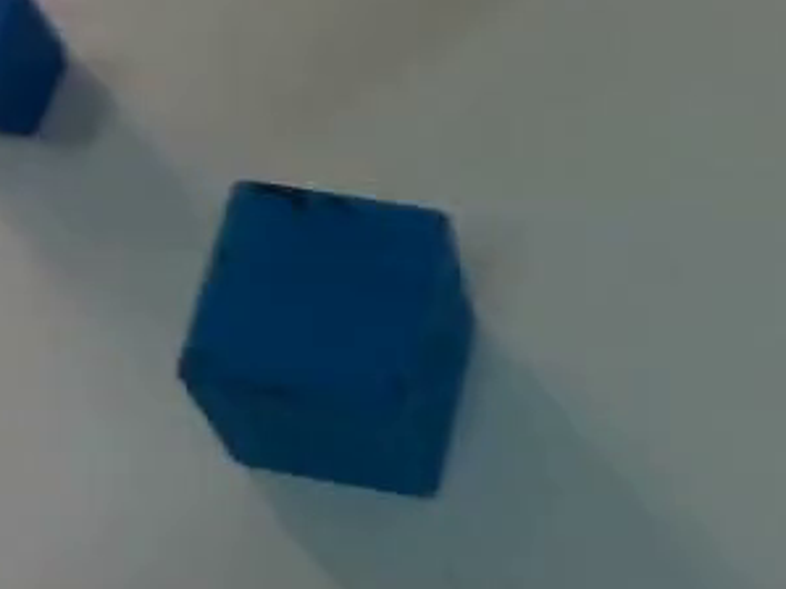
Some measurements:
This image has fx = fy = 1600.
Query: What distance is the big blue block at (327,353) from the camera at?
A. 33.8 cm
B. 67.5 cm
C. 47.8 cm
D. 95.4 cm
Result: A
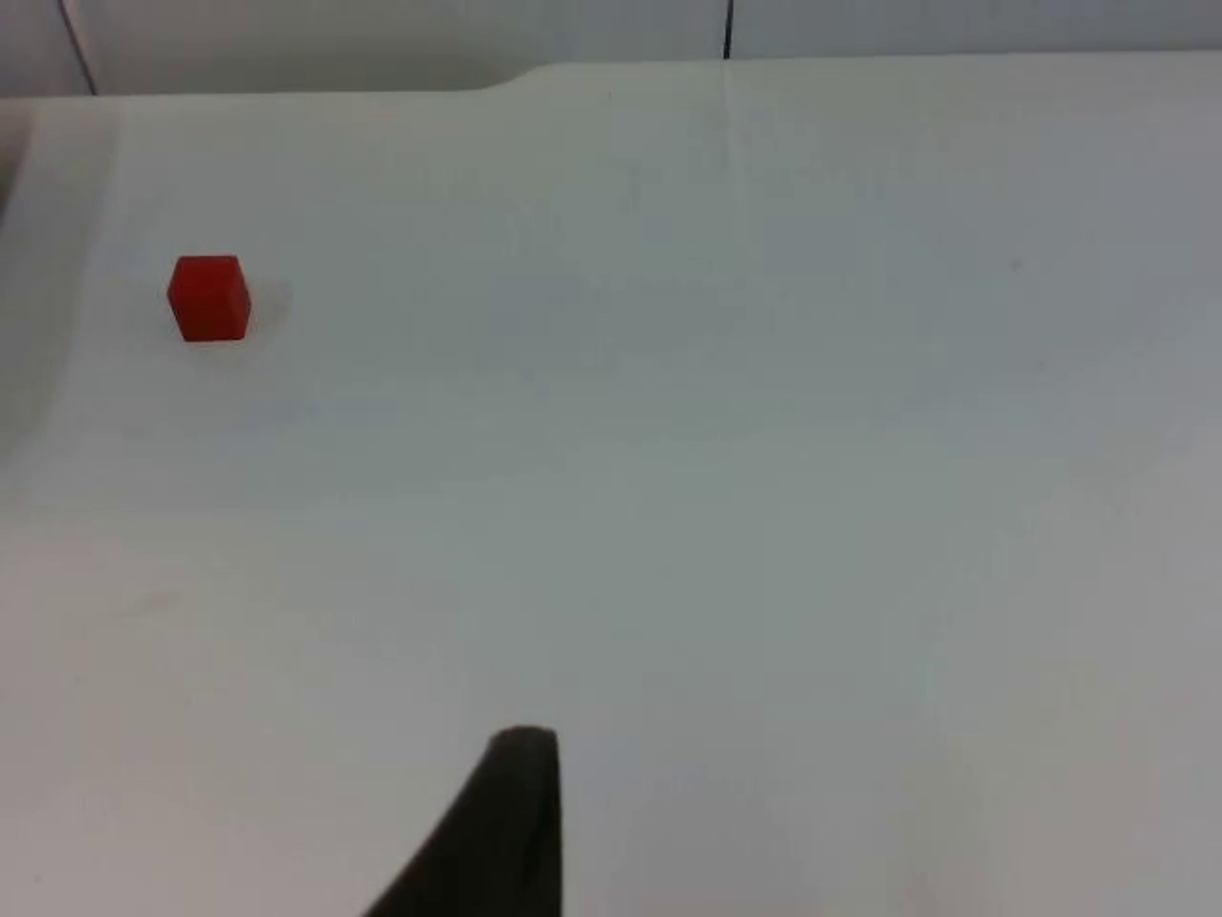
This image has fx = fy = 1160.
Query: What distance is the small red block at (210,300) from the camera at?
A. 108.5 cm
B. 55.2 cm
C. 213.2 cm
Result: B
